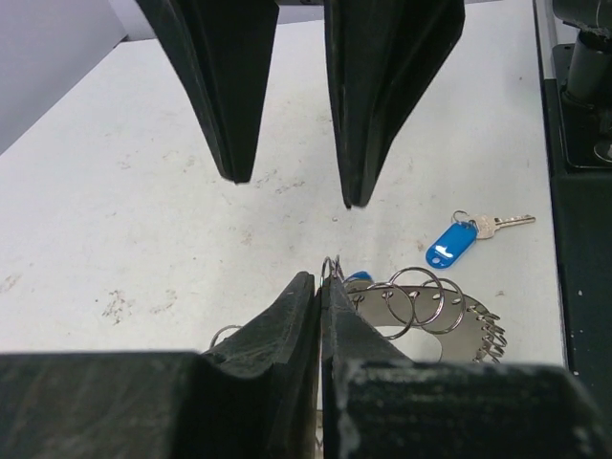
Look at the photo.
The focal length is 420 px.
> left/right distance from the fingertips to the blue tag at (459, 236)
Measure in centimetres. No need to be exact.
From here, 10cm to the right.
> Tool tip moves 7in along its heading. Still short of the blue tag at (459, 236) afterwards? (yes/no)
no
